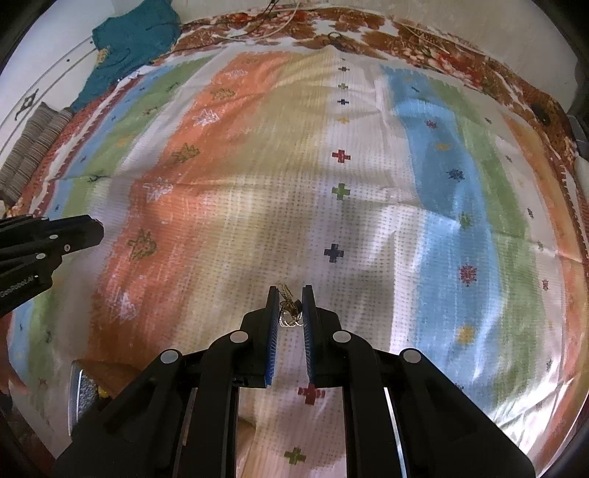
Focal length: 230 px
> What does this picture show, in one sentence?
A black two-fingered gripper holds a small shiny gold-toned metal item above a striped, pastel-coloured cloth.
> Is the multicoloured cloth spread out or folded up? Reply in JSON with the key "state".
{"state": "spread out"}
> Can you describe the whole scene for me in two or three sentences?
A cloth with wide stripes of orange, yellow, white, blue and green, dotted with small printed motifs, covers most of the view. A black gripper reaches in from the bottom with a small metallic item at its fingertips, and part of another black mechanical arm shows at the left edge. Behind the cloth are a brown and white patterned fabric, a teal cushion and a grey striped one.
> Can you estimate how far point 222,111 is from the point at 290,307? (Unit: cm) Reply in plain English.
28.4cm
